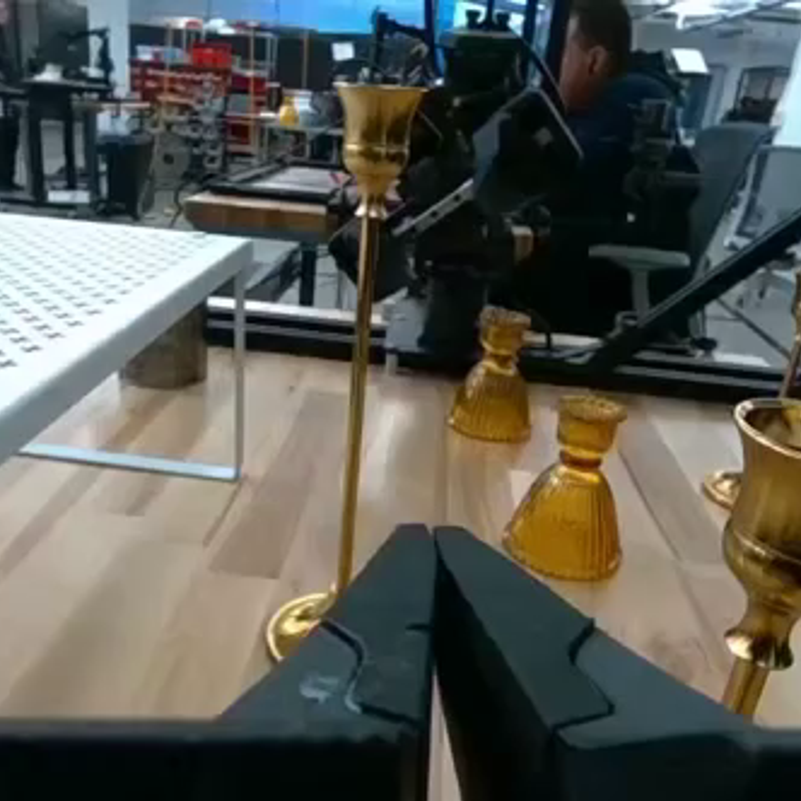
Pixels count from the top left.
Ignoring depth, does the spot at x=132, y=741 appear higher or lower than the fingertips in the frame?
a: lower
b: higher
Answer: a
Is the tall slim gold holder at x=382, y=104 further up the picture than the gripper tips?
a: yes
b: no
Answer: a
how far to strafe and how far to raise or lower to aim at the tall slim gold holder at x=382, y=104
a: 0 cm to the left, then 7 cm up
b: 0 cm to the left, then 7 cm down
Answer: a
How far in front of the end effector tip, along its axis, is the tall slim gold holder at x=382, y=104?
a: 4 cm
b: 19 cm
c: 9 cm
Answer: b
